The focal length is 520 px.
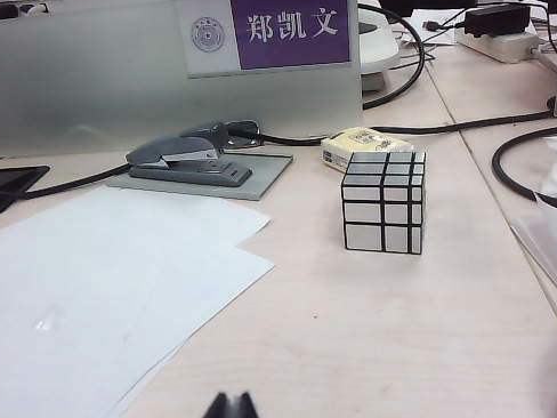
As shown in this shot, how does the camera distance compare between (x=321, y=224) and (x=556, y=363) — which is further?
(x=321, y=224)

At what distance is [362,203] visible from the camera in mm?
376

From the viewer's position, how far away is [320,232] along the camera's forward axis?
1.397 feet

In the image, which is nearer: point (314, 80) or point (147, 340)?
point (147, 340)

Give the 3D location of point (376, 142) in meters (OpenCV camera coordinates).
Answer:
(0.094, -0.064, 0.496)

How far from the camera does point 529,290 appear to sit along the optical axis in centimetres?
33.7

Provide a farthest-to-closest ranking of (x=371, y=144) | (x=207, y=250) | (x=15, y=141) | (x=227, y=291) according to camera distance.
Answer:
(x=15, y=141)
(x=371, y=144)
(x=207, y=250)
(x=227, y=291)

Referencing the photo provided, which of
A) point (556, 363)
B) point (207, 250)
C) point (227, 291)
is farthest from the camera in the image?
point (207, 250)

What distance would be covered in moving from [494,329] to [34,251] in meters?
0.372

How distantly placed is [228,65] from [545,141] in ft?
1.103

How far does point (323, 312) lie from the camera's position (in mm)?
343

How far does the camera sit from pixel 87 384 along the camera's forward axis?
1.033ft

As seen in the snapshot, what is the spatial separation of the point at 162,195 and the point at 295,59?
0.202 metres

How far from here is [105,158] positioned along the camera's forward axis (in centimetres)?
62.8

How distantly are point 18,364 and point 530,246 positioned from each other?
357mm

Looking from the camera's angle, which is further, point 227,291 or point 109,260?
point 109,260

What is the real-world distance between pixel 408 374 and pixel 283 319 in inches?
3.45

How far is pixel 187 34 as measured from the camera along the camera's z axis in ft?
1.818

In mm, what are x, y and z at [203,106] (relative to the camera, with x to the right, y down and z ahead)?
(-87, -118, 599)

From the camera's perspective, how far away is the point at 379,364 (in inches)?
11.82

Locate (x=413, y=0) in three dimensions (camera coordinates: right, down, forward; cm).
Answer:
(81.7, -125.8, 311.8)

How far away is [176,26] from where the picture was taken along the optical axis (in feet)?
1.811

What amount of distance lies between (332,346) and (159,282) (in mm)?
149
